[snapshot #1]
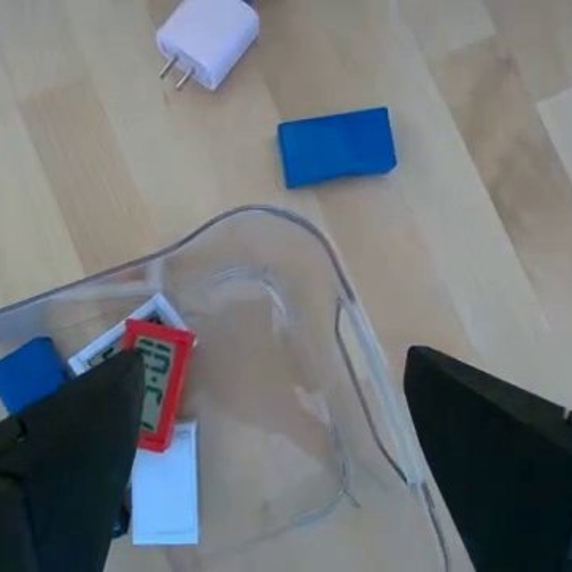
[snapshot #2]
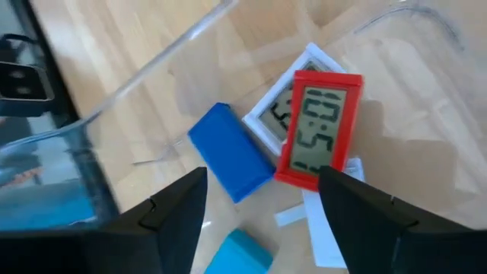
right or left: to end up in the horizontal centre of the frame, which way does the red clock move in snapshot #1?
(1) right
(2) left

(1) right

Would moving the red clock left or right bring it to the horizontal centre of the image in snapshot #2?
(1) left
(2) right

(1) left

